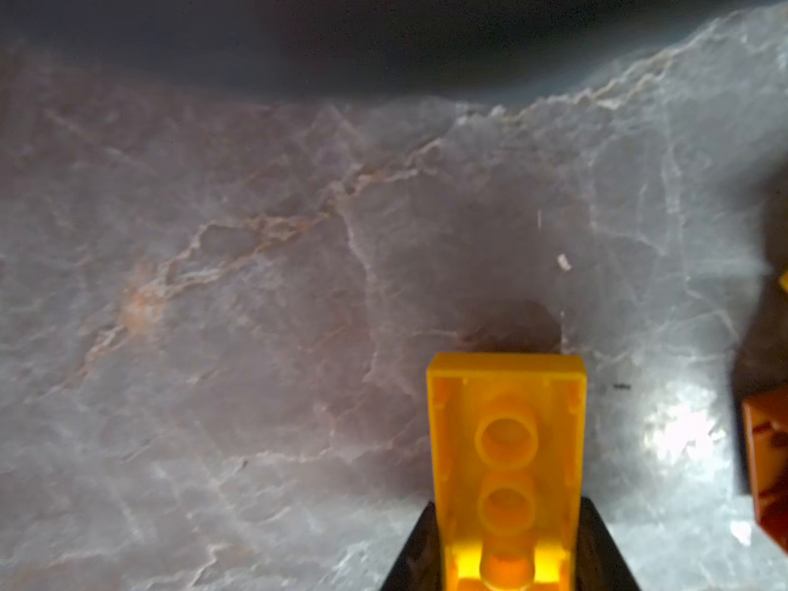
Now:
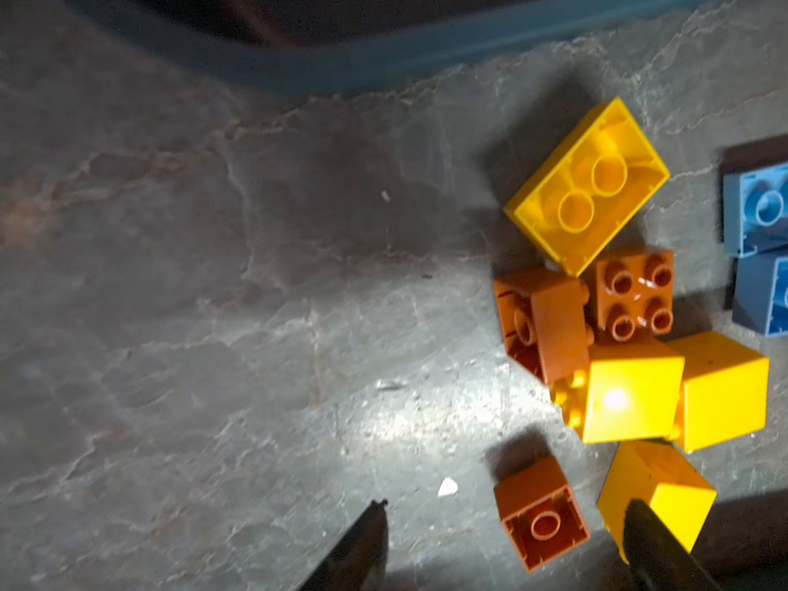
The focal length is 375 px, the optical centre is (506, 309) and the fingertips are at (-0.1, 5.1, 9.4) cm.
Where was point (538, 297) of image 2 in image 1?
out of view
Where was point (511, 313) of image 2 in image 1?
[783, 469]
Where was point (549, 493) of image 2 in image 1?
out of view
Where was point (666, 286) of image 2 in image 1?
out of view
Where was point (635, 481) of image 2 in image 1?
out of view
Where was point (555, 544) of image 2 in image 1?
out of view
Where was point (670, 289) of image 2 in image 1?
out of view
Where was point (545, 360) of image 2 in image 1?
out of view
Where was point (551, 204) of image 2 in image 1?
out of view
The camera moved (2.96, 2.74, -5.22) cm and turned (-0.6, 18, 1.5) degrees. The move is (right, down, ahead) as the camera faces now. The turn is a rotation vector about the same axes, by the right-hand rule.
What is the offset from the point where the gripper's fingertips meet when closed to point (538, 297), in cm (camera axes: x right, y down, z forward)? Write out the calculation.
Match in image 1: out of view, so can't triangulate
Depth by eye: about 12.2 cm
Right of the camera = (x - centre x) * depth / focal length = (538 - 506) * 12.2 / 375 = 1.0 cm
Down from the camera = (y - centre y) * depth / focal length = (297 - 309) * 12.2 / 375 = -0.4 cm
From the fingertips = (right, down, depth) - fingertips = (1.0, -0.4, 12.2) - (-0.1, 5.1, 9.4) = (1.1, -5.5, 2.8) cm
Is that point where the fingertips would close? no
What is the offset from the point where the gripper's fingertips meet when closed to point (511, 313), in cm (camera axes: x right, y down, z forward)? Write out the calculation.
Match in image 1: (783, 469)
Lens distortion: small
Corrected for the turn = (783, 469) rotated by (0.6, -18, -1.5) degrees = (634, 436)
Parallax in x = 634 - 511 = 123 px
Pixels from centre = 634 - 506 = 128 px
Depth = (focal length * move right - pixels from centre * move ahead) / parallax = (375 * 2.96 - 128 * (-5.22)) / 123 = (1110 - (-668.16)) / 123 = 1778.16 / 123 = 14.5 cm
Right of the camera = (x - centre x) * depth / focal length = (511 - 506) * 14.5 / 375 = 0.2 cm
Down from the camera = (y - centre y) * depth / focal length = (313 - 309) * 14.5 / 375 = 0.2 cm
From the fingertips = (right, down, depth) - fingertips = (0.2, 0.2, 14.5) - (-0.1, 5.1, 9.4) = (0.3, -4.9, 5.1) cm
Is that point where the fingertips would close? no
